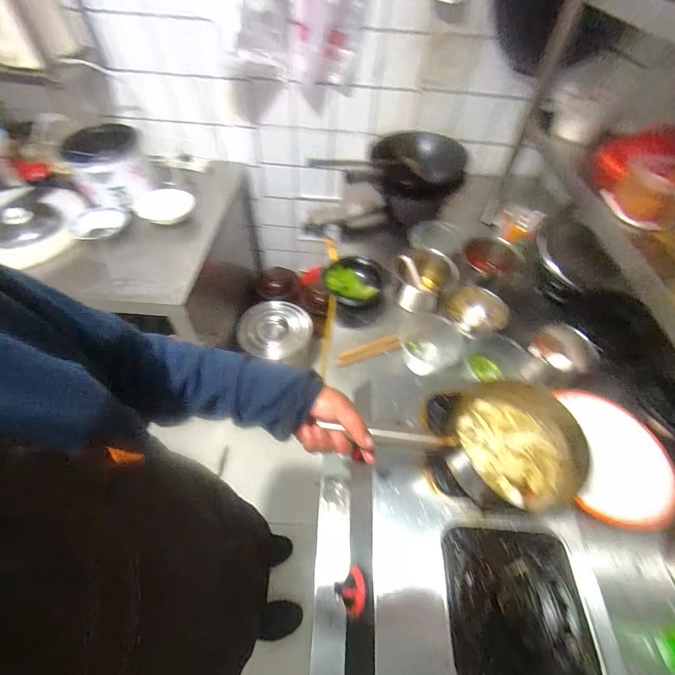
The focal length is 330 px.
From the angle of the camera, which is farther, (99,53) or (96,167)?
(99,53)

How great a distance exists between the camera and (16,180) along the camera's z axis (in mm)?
1112

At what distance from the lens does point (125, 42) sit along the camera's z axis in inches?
39.88

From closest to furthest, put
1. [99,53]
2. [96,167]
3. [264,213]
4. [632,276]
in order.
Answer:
1. [632,276]
2. [96,167]
3. [99,53]
4. [264,213]

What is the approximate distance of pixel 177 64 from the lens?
1075 millimetres

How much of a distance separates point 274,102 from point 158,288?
76.9 centimetres

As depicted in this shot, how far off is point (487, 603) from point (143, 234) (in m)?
1.230

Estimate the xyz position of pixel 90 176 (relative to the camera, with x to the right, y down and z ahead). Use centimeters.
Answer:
(-75.1, -49.0, 99.1)

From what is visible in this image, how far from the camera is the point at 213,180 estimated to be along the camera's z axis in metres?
1.339

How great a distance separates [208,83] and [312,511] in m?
1.607

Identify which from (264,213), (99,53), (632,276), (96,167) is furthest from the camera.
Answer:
(264,213)

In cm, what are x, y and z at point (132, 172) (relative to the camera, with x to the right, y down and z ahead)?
(-64.1, -51.5, 101.8)

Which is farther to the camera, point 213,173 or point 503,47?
point 213,173

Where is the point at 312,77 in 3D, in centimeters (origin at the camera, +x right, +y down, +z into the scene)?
(-8.3, -86.1, 107.8)

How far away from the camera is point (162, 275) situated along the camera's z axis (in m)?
0.945

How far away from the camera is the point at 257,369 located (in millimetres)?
402

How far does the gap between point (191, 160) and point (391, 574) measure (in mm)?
1452

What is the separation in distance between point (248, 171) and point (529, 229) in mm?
1106

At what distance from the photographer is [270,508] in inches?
52.65

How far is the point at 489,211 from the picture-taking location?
45.10 inches

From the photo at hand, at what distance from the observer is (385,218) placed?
43.41 inches

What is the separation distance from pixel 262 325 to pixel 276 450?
1.853ft

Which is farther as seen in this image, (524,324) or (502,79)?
(502,79)
